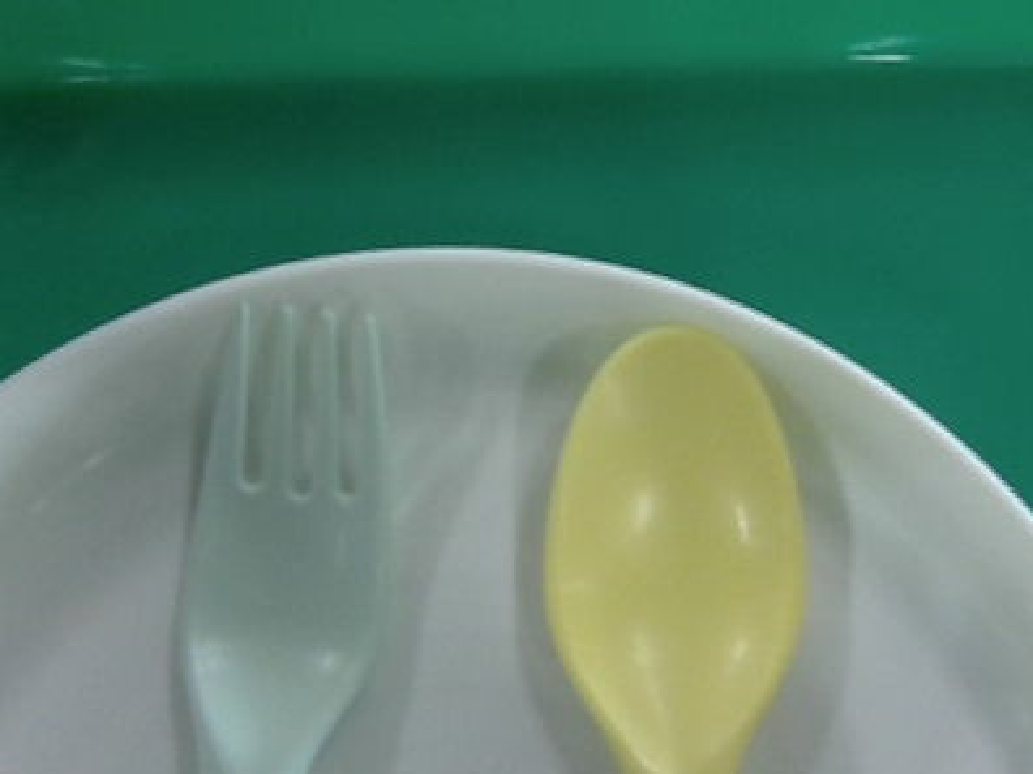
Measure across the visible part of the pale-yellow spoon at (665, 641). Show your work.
Real size ≈ 3.1 cm
Endpoints: (554, 641), (796, 641)
Apparent size = 796 - 554 = 242 px
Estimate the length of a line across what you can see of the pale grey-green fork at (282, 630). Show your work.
Real size ≈ 2.5 cm
Endpoints: (183, 629), (378, 632)
Apparent size = √((378 - 183)² + (632 - 629)²) = 195 px
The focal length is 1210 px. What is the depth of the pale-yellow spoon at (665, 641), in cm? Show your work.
Distance = focal length × real size / apparent size = 1210 × 3.1 / 242 = 15.5 cm
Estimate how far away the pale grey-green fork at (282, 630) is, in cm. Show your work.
Distance = focal length × real size / apparent size = 1210 × 2.5 / 195 = 15.5 cm
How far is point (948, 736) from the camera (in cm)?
15.9
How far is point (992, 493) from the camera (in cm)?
15.6
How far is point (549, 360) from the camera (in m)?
0.163
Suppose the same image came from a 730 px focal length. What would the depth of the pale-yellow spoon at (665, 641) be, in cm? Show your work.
Distance = focal length × real size / apparent size = 730 × 3.1 / 242 = 9.4 cm
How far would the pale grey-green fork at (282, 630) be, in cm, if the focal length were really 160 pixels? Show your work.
Distance = focal length × real size / apparent size = 160 × 2.5 / 195 = 2.1 cm
